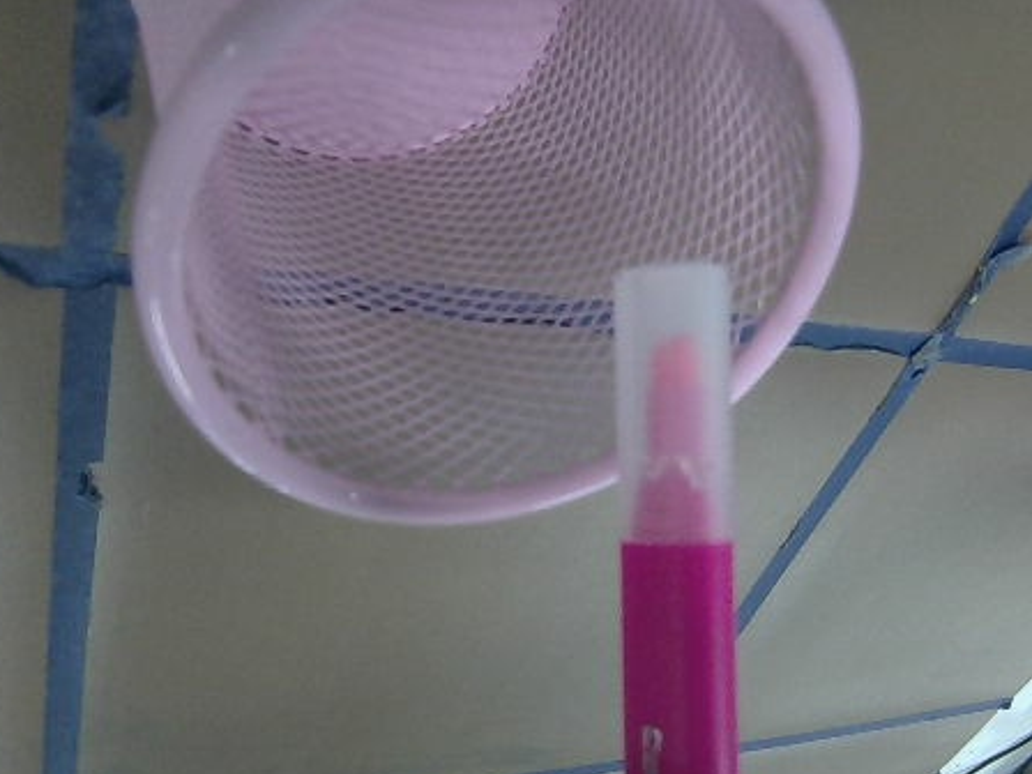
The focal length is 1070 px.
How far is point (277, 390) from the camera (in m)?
0.15
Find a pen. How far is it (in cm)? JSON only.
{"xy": [678, 590], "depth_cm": 12.9}
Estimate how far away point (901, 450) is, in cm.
37.2
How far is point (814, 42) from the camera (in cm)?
11.9
